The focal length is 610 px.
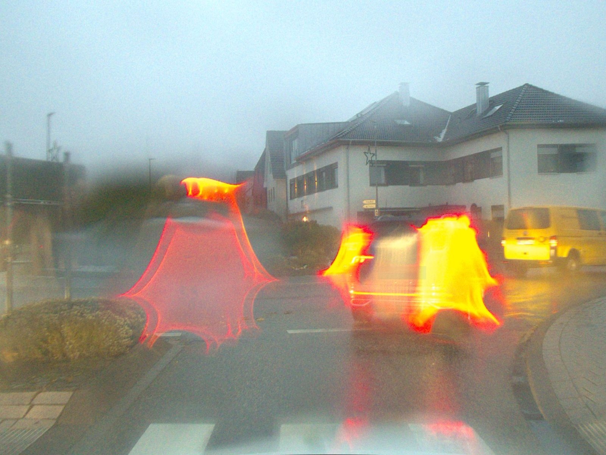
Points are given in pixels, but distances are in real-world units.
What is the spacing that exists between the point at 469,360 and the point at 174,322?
464 centimetres

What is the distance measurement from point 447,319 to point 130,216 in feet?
43.8

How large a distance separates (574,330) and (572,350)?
1282 mm

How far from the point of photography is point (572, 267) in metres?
16.7

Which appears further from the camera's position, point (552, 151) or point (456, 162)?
point (456, 162)

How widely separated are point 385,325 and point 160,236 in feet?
40.9

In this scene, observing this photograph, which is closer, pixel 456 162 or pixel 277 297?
pixel 277 297

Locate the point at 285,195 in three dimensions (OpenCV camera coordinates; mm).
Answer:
(-1733, -3025, 61107)

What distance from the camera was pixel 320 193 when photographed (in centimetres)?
4697

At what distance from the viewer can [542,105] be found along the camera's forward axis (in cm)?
3775

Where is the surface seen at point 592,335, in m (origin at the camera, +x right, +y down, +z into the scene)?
(3.61, 1.29, 7.49)

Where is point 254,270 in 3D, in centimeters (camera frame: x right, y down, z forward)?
(-140, 119, 1764)

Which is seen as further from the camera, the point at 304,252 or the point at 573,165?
the point at 573,165

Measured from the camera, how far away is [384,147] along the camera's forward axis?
4290 centimetres

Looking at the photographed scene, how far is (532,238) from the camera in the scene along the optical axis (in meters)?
16.7

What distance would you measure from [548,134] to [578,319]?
30.8m

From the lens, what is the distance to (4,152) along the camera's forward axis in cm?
669

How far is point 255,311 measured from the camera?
420 inches

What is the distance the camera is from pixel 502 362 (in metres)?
6.99

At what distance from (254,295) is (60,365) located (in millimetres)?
6832

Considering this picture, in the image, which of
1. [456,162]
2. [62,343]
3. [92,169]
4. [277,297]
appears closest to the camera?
[62,343]

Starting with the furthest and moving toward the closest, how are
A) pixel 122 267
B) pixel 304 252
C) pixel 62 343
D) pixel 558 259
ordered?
1. pixel 304 252
2. pixel 122 267
3. pixel 558 259
4. pixel 62 343

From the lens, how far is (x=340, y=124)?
172 feet
